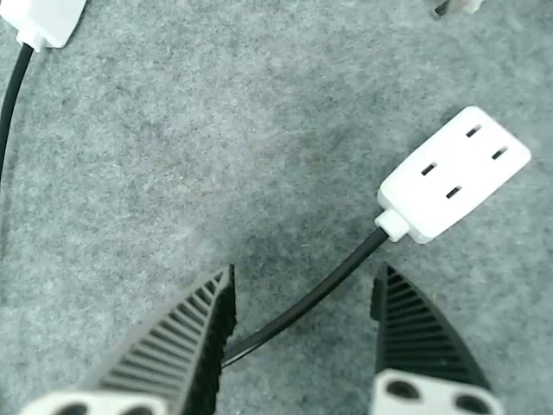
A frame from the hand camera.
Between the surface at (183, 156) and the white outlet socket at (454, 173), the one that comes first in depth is the white outlet socket at (454, 173).
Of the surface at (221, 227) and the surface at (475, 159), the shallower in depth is the surface at (475, 159).
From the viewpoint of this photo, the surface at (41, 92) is twenty-one centimetres away.
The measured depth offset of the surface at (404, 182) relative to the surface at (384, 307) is four centimetres.
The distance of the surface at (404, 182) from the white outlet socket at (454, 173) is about two centimetres.
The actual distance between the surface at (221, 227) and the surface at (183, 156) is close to four centimetres.
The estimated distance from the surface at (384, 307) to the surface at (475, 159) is seven centimetres.
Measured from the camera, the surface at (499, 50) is eighteen centimetres away.
